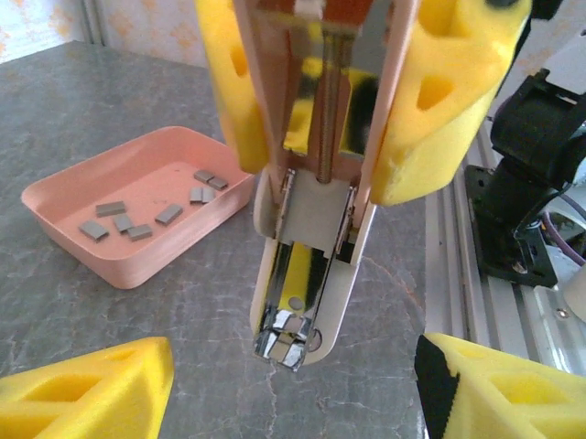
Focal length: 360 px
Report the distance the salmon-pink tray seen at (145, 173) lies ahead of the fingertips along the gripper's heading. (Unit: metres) Approximately 0.309 metres.
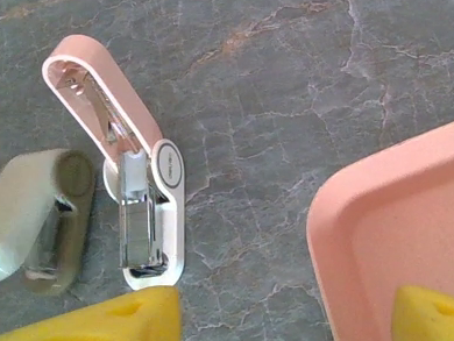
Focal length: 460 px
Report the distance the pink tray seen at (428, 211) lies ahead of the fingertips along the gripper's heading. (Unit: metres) Approximately 0.078 metres.
